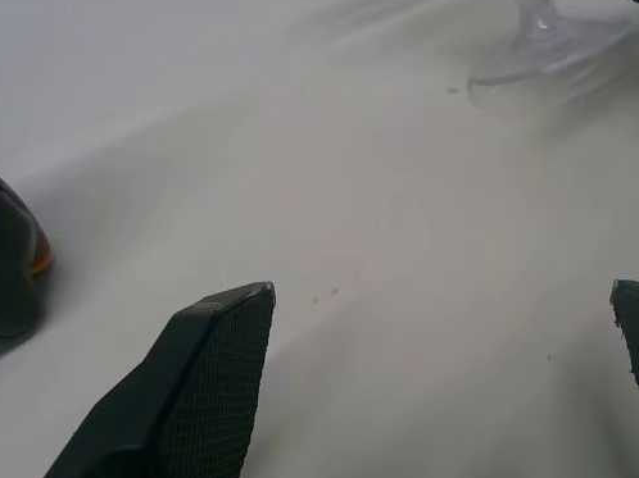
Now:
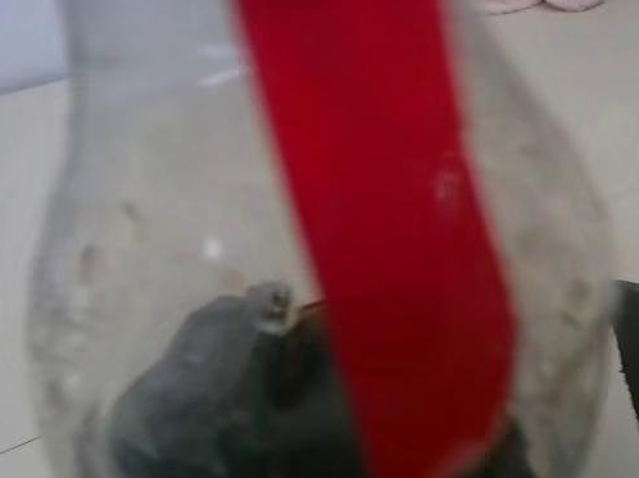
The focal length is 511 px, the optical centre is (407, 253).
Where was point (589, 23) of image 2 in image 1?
out of view
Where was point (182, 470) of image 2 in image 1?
out of view
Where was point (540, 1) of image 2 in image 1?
out of view
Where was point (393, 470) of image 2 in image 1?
out of view
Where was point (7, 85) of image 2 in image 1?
out of view
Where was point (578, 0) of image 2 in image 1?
out of view
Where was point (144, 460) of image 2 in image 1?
out of view
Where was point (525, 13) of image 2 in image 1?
out of view
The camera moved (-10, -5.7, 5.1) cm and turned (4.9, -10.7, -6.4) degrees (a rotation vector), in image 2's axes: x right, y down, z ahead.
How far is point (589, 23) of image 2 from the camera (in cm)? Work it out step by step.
In image 1: out of view, so can't triangulate
Depth: about 42.1 cm
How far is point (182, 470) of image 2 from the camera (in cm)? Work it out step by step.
In image 1: out of view, so can't triangulate
Depth: about 6.1 cm
